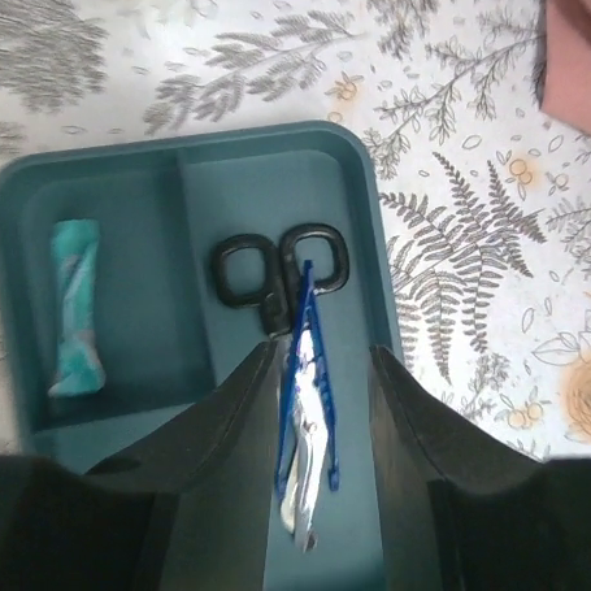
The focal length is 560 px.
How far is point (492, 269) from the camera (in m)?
0.275
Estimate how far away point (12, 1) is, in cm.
24.0
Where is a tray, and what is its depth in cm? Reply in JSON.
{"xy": [170, 143], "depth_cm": 22.6}
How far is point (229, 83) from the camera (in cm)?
25.5
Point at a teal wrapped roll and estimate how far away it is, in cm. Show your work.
Location: (73, 308)
Opposite edges: (76, 220), (76, 396)
Apparent size = 396 - 220 = 176 px
True size: about 7.4 cm
Distance = focal length * true size / apparent size = 560 * 7.4 / 176 = 23.5 cm
